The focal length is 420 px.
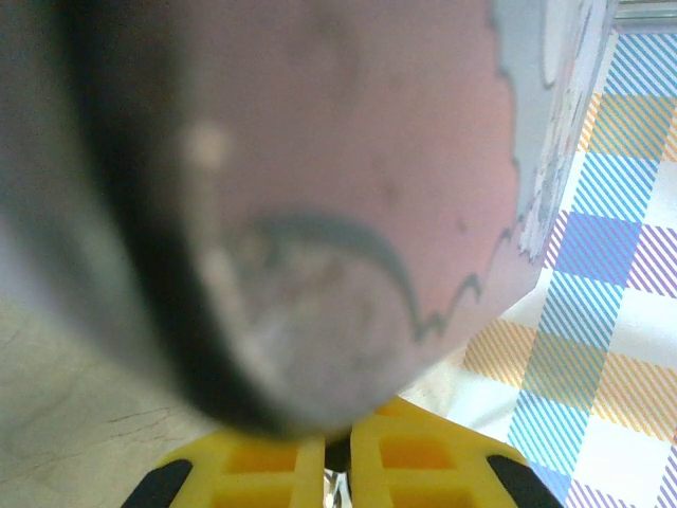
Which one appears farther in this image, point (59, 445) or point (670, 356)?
point (670, 356)

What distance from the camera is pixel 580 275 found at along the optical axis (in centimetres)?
57.7

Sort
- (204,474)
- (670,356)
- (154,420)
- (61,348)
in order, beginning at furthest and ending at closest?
(670,356) → (154,420) → (61,348) → (204,474)

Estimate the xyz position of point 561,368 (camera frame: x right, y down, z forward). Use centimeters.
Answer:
(31.7, 15.7, 57.1)

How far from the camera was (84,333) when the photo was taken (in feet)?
0.28

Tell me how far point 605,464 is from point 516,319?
210 mm

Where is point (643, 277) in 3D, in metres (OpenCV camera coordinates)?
(0.412, 0.030, 0.543)

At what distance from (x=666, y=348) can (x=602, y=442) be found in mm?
147

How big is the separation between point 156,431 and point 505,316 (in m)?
0.59

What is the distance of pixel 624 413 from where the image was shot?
1.748 feet

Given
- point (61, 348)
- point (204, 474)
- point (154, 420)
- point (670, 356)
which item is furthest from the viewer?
point (670, 356)

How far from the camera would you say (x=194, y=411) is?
12.1 centimetres

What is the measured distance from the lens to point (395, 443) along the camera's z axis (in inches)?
2.80

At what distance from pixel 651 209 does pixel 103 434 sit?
2.196ft

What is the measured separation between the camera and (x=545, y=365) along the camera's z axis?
0.58 meters

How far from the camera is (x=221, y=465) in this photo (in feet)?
0.20

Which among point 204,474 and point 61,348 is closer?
point 204,474

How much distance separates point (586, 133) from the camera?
0.60 m

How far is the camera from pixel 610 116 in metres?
0.59

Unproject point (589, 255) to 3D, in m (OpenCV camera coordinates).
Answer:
(0.359, 0.000, 0.575)

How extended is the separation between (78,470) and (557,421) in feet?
2.04

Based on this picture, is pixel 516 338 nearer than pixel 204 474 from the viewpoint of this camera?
No
